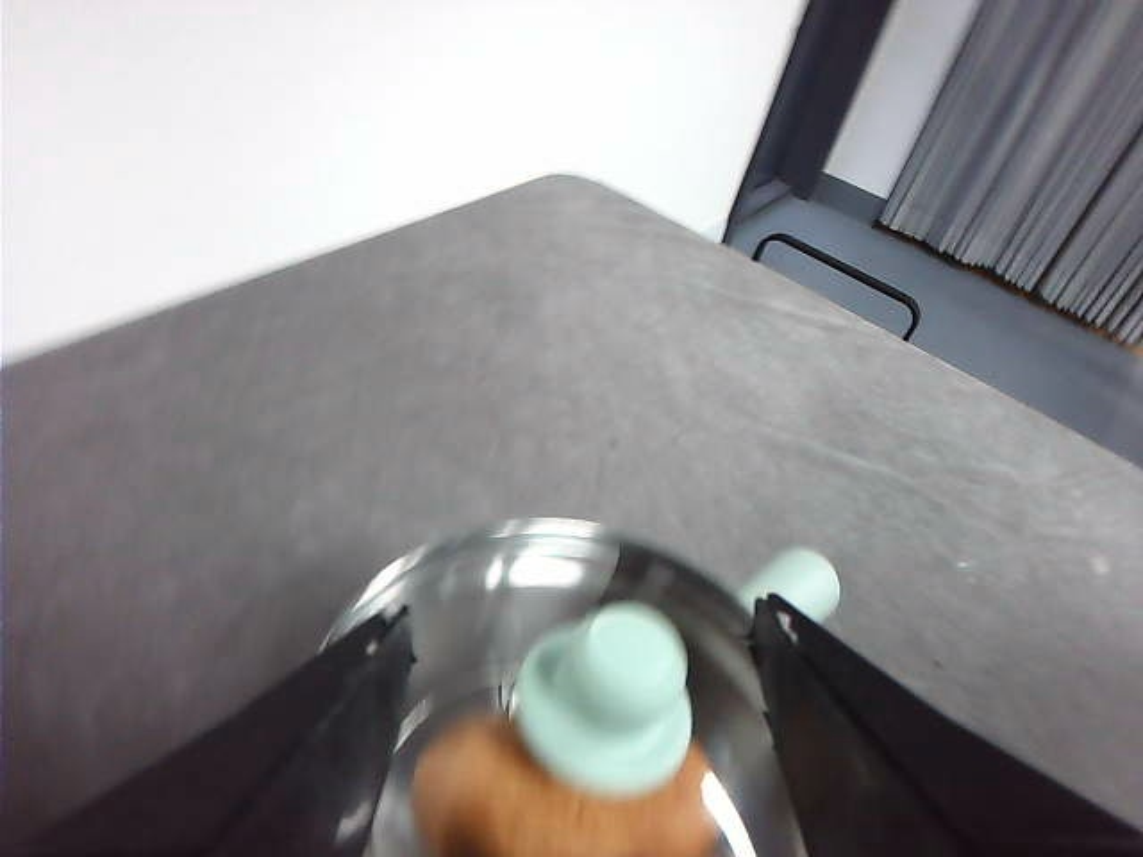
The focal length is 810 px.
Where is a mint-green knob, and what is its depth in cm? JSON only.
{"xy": [600, 715], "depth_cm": 20.2}
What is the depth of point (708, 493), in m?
0.549
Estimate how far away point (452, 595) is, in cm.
26.7
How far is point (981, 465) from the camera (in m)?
0.662
